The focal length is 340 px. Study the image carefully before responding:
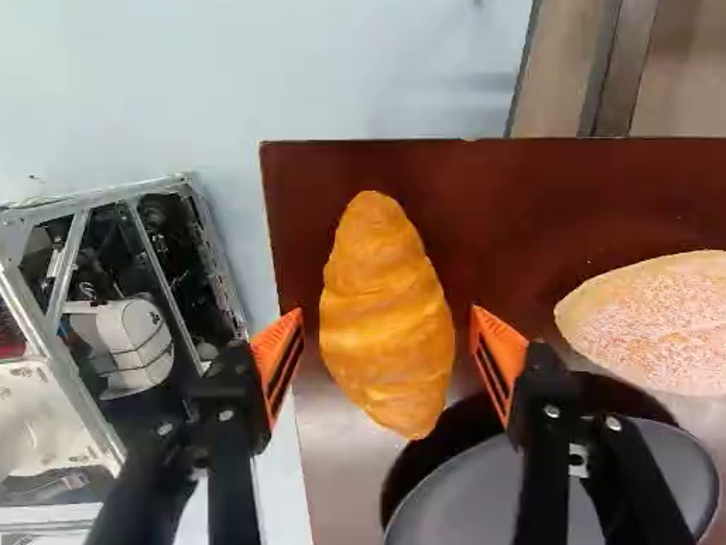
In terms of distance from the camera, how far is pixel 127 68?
0.84 m

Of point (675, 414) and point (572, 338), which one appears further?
point (675, 414)

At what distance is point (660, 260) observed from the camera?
0.506 feet

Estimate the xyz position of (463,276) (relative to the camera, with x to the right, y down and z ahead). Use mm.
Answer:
(56, 2, 182)

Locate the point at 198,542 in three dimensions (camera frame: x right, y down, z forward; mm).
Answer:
(-693, 1144, 1476)

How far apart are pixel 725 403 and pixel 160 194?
3.297ft

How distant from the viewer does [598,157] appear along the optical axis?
0.16 m

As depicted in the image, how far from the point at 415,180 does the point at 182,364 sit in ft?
2.47

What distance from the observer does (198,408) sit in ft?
0.39

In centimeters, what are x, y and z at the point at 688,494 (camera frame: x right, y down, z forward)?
(24.2, 16.6, 23.0)

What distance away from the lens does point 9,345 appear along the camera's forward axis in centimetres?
45.9

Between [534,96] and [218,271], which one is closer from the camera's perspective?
[534,96]

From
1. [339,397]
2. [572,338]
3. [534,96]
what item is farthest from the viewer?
[534,96]

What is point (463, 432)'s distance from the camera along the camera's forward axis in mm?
225

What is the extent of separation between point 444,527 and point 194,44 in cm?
103.2

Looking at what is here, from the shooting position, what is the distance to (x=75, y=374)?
0.49 m

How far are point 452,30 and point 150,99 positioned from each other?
0.76m

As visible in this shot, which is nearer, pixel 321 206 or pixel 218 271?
pixel 321 206

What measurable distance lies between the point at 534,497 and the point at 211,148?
0.99 m

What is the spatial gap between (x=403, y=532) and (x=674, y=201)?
280mm

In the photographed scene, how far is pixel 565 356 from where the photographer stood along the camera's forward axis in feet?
0.66

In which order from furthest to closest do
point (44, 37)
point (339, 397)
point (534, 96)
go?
point (44, 37)
point (534, 96)
point (339, 397)

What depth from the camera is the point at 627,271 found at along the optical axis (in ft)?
0.52
